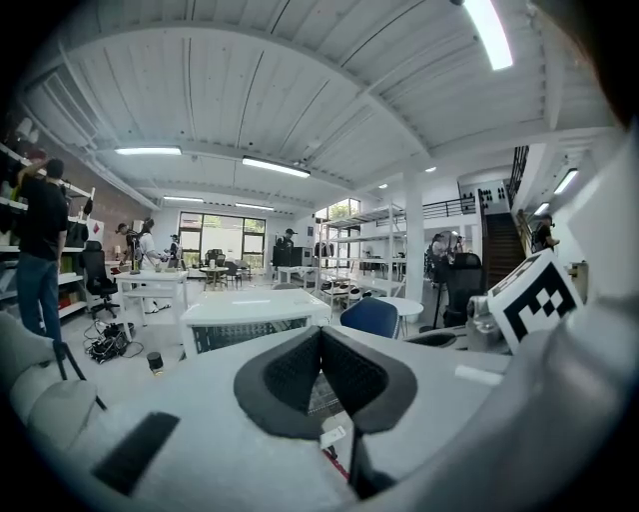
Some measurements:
Q: What's the camera depth reading for point x=365, y=216?
A: 2.8 metres
B: 5.2 metres
A: A
Q: What's the camera depth reading for point x=411, y=121?
A: 2.1 metres
B: 1.5 metres
A: B
Q: What's the camera depth reading for point x=350, y=167?
A: 1.3 metres
B: 2.9 metres
A: B
Q: What's the camera depth reading for point x=231, y=146?
A: 2.1 metres
B: 1.2 metres
C: 0.6 metres
D: 0.4 metres
A: A
Q: What's the camera depth reading for point x=191, y=182?
A: 3.1 metres
B: 6.6 metres
A: A
